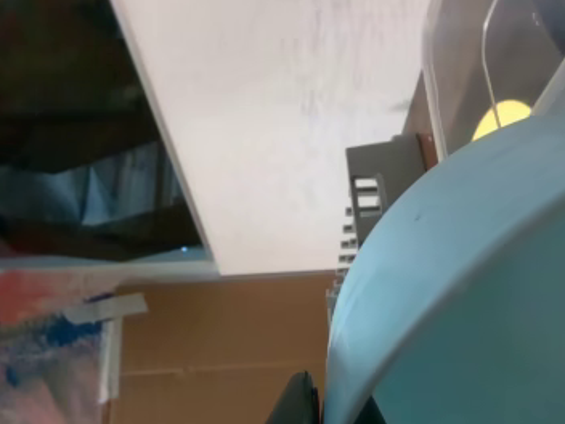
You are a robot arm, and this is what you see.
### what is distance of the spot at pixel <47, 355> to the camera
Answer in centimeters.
122.7 cm

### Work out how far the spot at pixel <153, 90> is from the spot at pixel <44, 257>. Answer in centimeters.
76.3 cm

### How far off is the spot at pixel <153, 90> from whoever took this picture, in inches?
28.1 in

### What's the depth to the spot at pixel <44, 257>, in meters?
1.300 m

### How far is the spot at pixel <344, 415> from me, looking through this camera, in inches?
2.8 in

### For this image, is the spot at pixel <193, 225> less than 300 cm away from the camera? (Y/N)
Y

